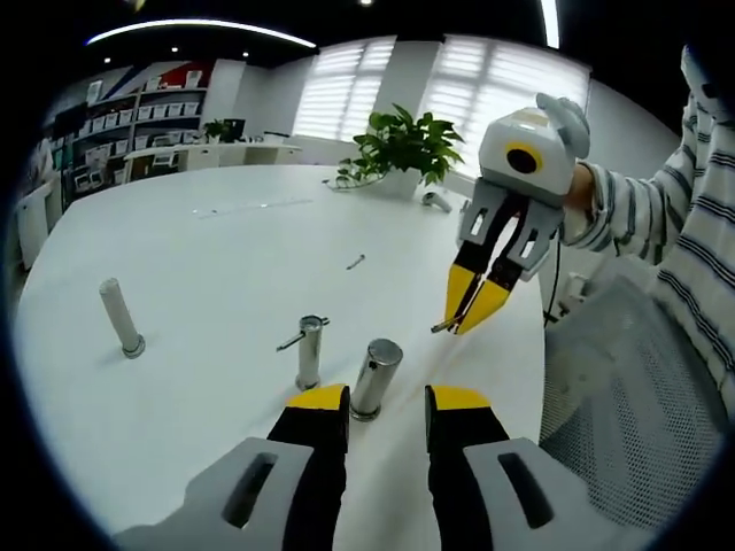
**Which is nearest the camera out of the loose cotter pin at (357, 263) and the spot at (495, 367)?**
spot at (495, 367)

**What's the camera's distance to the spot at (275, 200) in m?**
0.51

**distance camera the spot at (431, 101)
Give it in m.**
2.13

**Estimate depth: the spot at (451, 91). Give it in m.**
1.96

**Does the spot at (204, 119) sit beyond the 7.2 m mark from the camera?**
no

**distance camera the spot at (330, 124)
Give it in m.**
3.00

